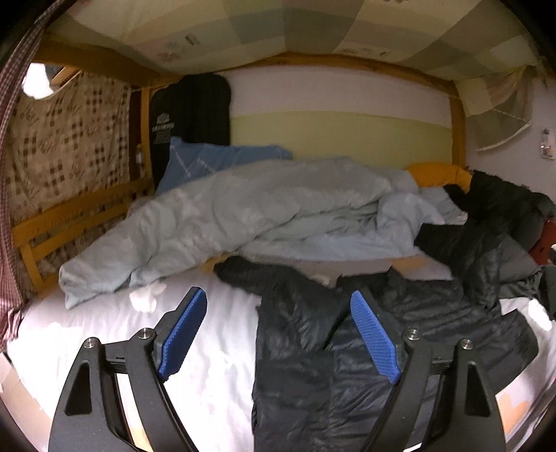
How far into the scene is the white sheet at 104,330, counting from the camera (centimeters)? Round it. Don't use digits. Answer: Thirty-one centimetres
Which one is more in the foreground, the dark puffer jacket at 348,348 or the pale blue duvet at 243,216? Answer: The dark puffer jacket
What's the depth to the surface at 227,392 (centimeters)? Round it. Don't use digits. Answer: Twenty-four centimetres
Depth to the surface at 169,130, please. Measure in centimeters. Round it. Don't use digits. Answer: One hundred centimetres
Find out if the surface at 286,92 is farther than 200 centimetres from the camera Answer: No
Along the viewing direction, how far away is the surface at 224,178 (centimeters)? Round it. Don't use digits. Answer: Seventy-nine centimetres
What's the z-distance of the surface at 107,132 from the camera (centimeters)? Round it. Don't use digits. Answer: Seventy-two centimetres
